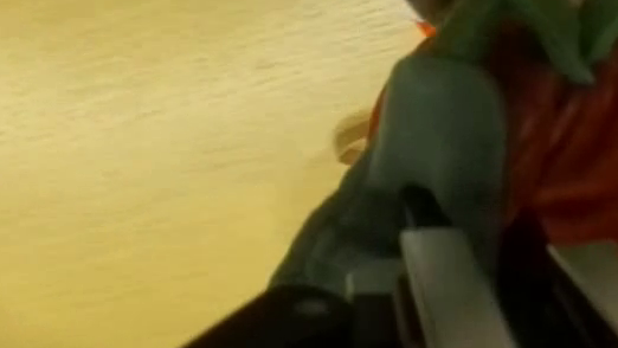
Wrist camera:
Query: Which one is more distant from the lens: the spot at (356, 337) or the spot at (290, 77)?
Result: spot at (290, 77)
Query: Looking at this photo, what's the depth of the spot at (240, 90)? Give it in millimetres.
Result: 431
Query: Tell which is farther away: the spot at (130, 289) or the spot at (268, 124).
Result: spot at (130, 289)
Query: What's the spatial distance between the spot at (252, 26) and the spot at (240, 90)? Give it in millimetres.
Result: 39
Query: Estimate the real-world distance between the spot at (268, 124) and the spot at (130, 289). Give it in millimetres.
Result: 158
